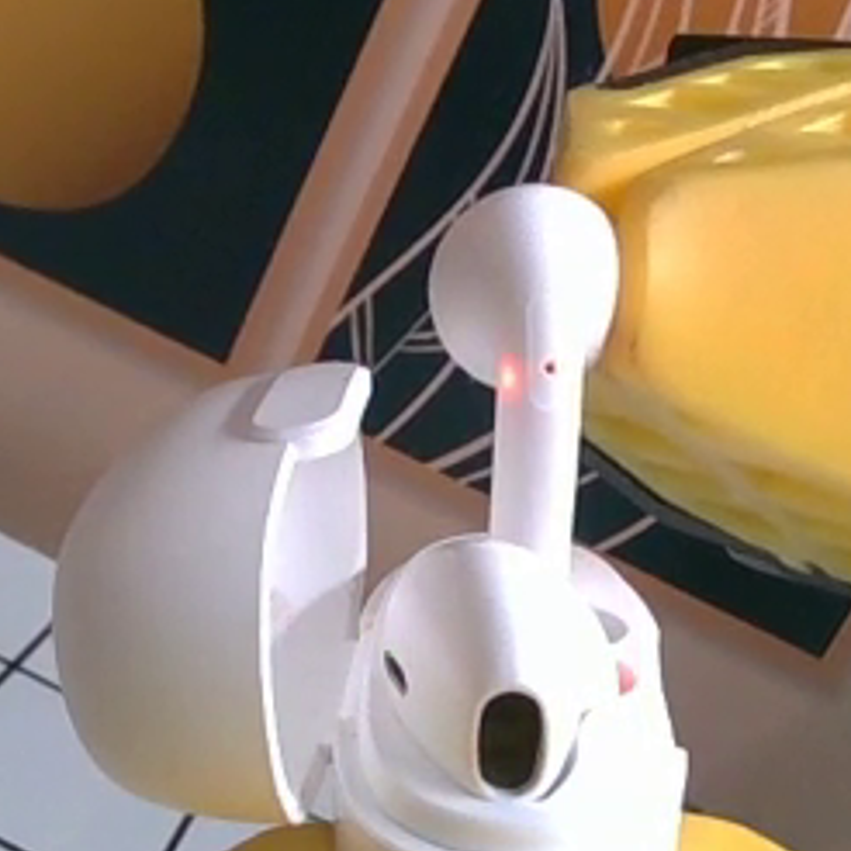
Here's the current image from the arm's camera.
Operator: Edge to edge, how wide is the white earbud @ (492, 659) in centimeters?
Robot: 1.4 cm
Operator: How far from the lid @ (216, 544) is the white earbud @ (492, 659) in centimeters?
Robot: 2.0 cm
